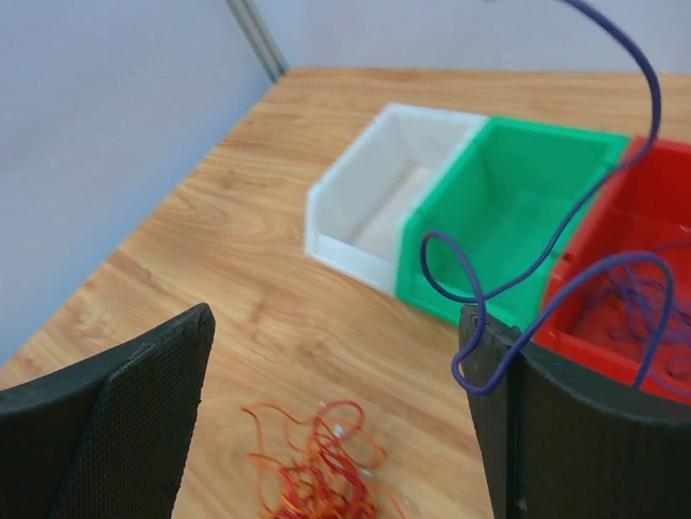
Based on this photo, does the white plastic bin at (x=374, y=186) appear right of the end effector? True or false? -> True.
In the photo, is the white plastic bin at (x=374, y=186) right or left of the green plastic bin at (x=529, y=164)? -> Left.
